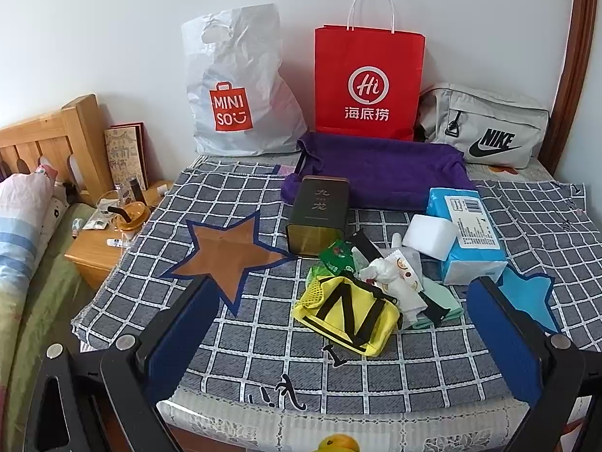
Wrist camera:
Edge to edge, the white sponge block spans 51 mm.
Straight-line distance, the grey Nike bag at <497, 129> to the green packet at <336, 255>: 501 mm.
